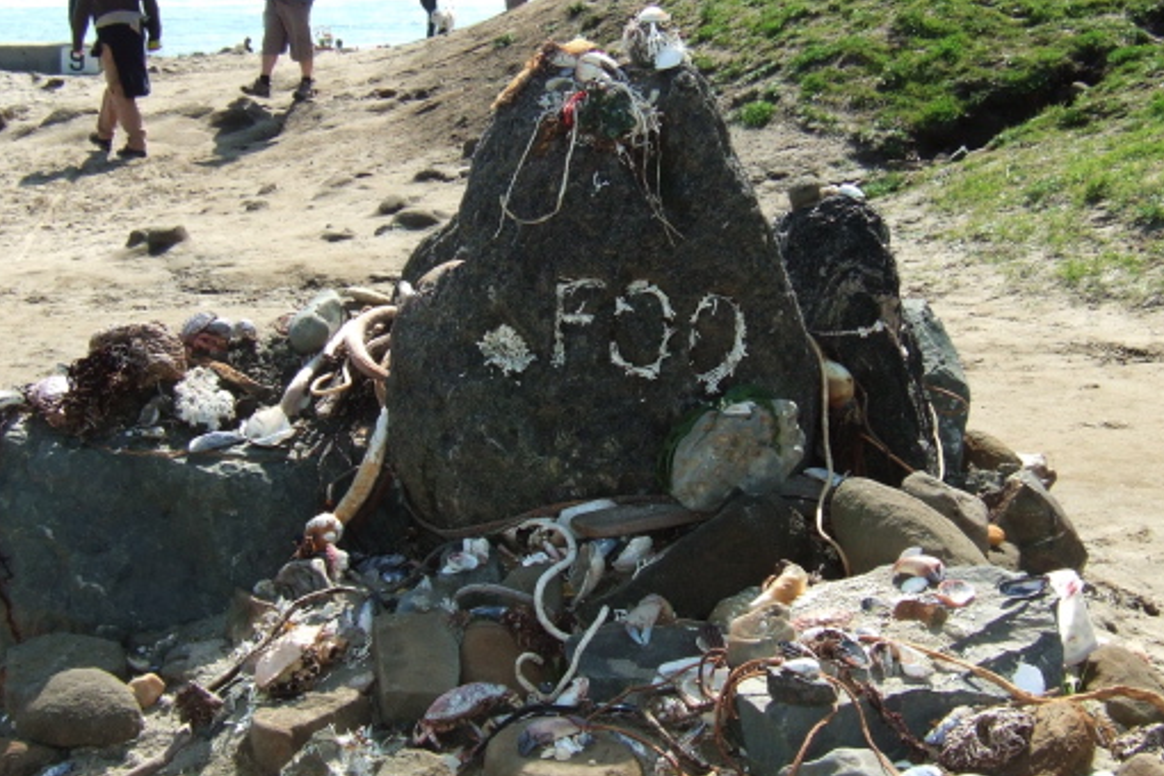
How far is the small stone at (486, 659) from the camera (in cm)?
433.6
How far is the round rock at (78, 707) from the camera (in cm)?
451.2
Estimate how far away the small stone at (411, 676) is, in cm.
431.2
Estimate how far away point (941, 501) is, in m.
4.773
